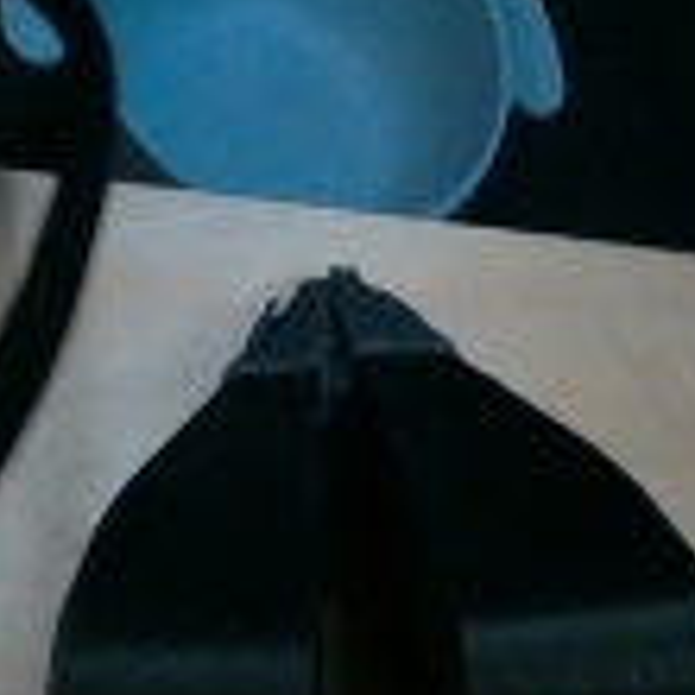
What's the range from the camera to pixel (154, 508)?
a. 12.9 cm
b. 8.8 cm
c. 19.1 cm
d. 28.1 cm
b
How far into the scene is pixel (603, 540), counting from the camera?
a. 4.7 cm
b. 8.4 cm
b
What is the distance between pixel (287, 559) and pixel (192, 540), measured point to point?
0.8 cm
